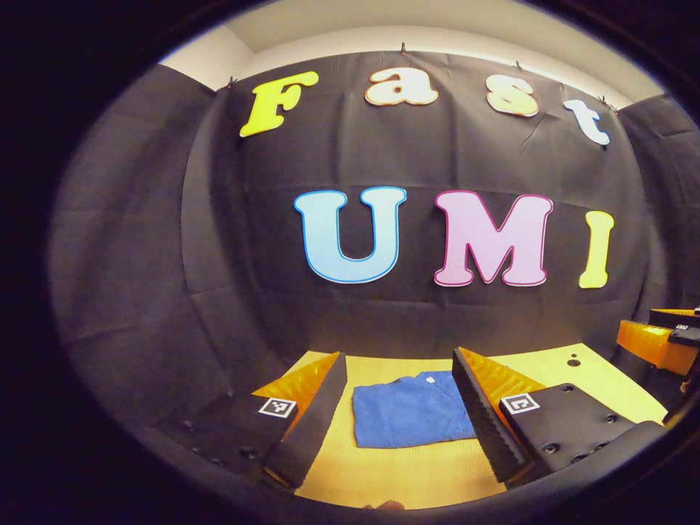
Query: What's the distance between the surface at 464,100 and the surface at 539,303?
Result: Roughly 0.760 meters.
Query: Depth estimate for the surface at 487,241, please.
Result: Roughly 0.543 meters.
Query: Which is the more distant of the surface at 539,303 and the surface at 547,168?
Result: The surface at 539,303.
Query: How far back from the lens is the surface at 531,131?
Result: Roughly 0.423 meters.
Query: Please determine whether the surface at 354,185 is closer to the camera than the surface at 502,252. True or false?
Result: False.
